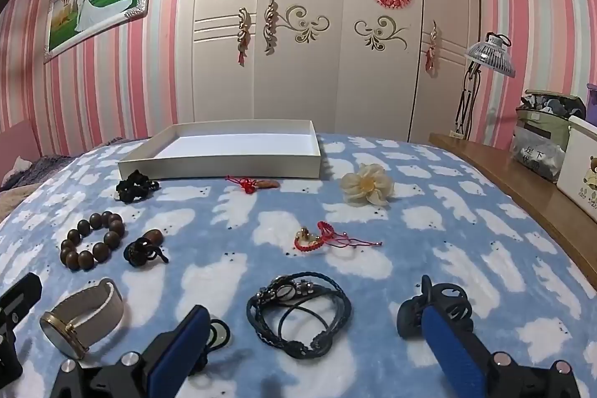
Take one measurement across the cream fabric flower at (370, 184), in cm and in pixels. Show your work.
Actual size: about 7.0 cm
Opposite edges: (339, 180), (393, 187)
Apparent size = sqrt((393 - 339)^2 + (187 - 180)^2) = 54 px
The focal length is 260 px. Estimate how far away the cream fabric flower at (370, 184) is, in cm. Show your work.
Distance = focal length * actual size / apparent size = 260 * 7.0 / 54 = 33.7 cm
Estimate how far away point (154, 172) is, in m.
0.328
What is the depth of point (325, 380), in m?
0.135
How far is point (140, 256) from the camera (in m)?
0.189
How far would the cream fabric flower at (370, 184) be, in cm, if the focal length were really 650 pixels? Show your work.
Distance = focal length * actual size / apparent size = 650 * 7.0 / 54 = 84.3 cm
